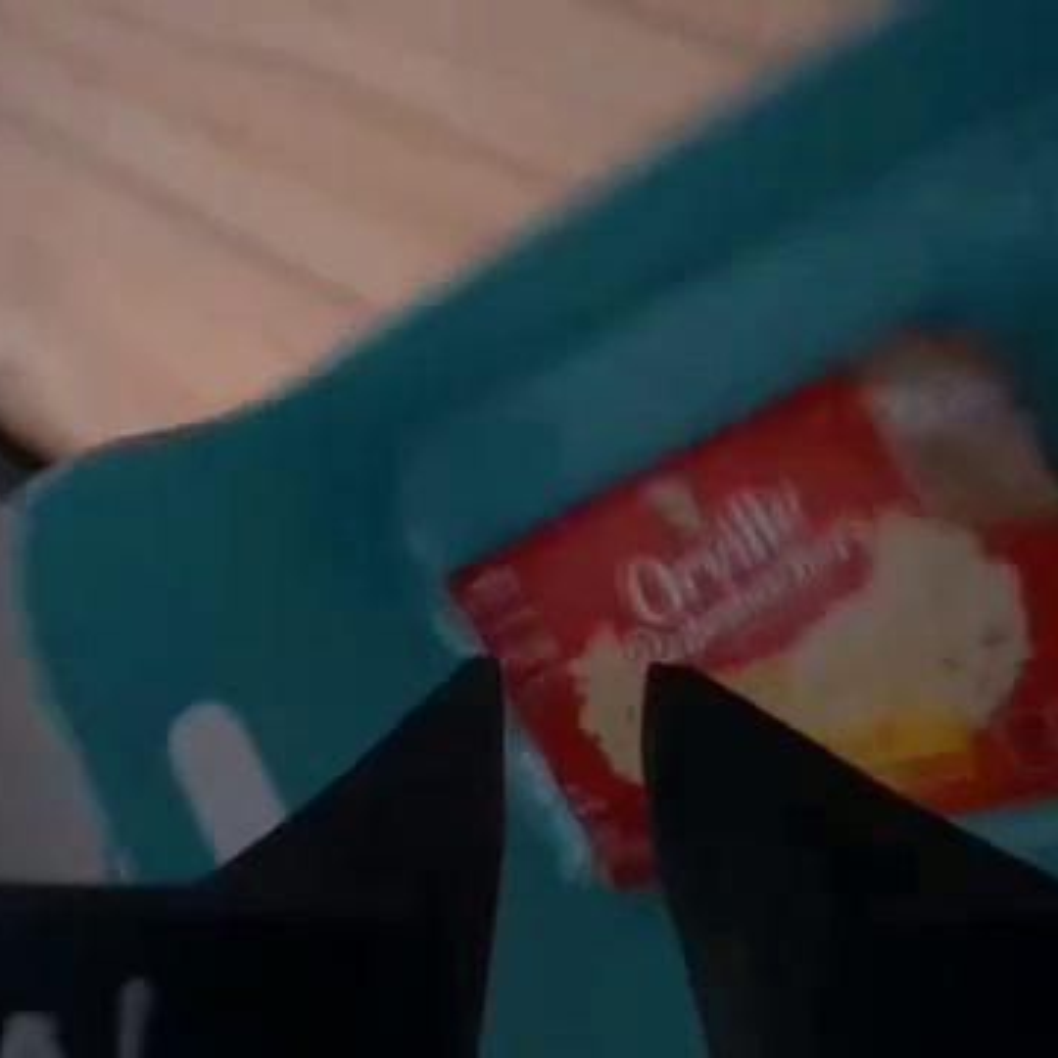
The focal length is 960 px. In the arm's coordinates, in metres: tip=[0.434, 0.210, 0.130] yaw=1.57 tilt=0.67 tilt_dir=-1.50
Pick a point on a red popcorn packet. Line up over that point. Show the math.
Red popcorn packet: pixel (844, 556)
Spot straight below the gripper: (920, 450)
Offset right in the image ≈ -0.011 m
Offset up in the image ≈ -0.026 m
Image right, in the arm's axes = (cos(yaw), sin(yaw)) = (cos(1.57), sin(1.57)) = (0.001, 1.000)
Image up, in the arm's axes = (-sin(yaw), cos(yaw)) = (-1.000, 0.001)
Move = offset right * image right + offset up * image up = -0.011 * (0.001, 1.000) + (-0.026) * (-1.000, 0.001) = (0.026, -0.011) m
New position = tip + move = (0.434, 0.210) + (0.026, -0.011) = (0.460, 0.199) m
Length of the move = sqrt(0.026^2 + (-0.011)^2) = 0.028 m
Lined up before moving (within 0.02 m)? 0.028 >= 0.02, so no
